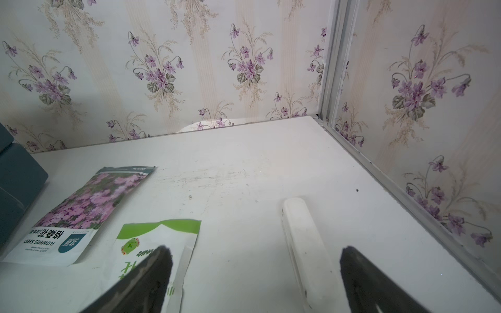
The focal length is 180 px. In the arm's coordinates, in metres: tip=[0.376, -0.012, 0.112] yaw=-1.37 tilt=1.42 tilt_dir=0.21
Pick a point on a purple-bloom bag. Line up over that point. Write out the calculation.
Purple-bloom bag: at (89, 206)
Spot straight below the gripper: below the picture
Error right in the picture ≈ -0.248 m
Error up in the picture ≈ 0.122 m
Picture right, in the arm's axes = (cos(yaw), sin(yaw)) = (cos(-1.37), sin(-1.37)) = (0.199, -0.980)
Picture up, in the arm's axes = (-sin(yaw), cos(yaw)) = (0.980, 0.199)
Move = error right × picture right + error up × picture up = -0.248 × (0.199, -0.980) + 0.122 × (0.980, 0.199) = (0.070, 0.267) m
Goal = tip + move = (0.376, -0.012) + (0.070, 0.267) = (0.446, 0.255) m
Distance to move = √(0.070² + 0.267²) = 0.276 m
Lined up before the move (within 0.02 m)? 0.276 ≥ 0.02, so no
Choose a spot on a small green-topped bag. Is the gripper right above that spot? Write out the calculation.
Small green-topped bag: at (160, 239)
Spot straight below the gripper: below the picture
Error right in the picture ≈ -0.123 m
Error up in the picture ≈ 0.075 m
Picture right, in the arm's axes = (cos(yaw), sin(yaw)) = (cos(-1.37), sin(-1.37)) = (0.199, -0.980)
Picture up, in the arm's axes = (-sin(yaw), cos(yaw)) = (0.980, 0.199)
Move = error right × picture right + error up × picture up = -0.123 × (0.199, -0.980) + 0.075 × (0.980, 0.199) = (0.049, 0.135) m
Goal = tip + move = (0.376, -0.012) + (0.049, 0.135) = (0.425, 0.123) m
Distance to move = √(0.049² + 0.135²) = 0.144 m
Lined up (within 0.02 m)? 0.144 ≥ 0.02, so no
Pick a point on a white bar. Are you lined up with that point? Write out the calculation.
White bar: at (303, 243)
Spot straight below the gripper: below the picture
Error right in the picture ≈ 0.046 m
Error up in the picture ≈ 0.046 m
Picture right, in the arm's axes = (cos(yaw), sin(yaw)) = (cos(-1.37), sin(-1.37)) = (0.199, -0.980)
Picture up, in the arm's axes = (-sin(yaw), cos(yaw)) = (0.980, 0.199)
Move = error right × picture right + error up × picture up = 0.046 × (0.199, -0.980) + 0.046 × (0.980, 0.199) = (0.054, -0.036) m
Goal = tip + move = (0.376, -0.012) + (0.054, -0.036) = (0.430, -0.048) m
Distance to move = √(0.054² + (-0.036)²) = 0.065 m
Lined up (within 0.02 m)? 0.065 ≥ 0.02, so no
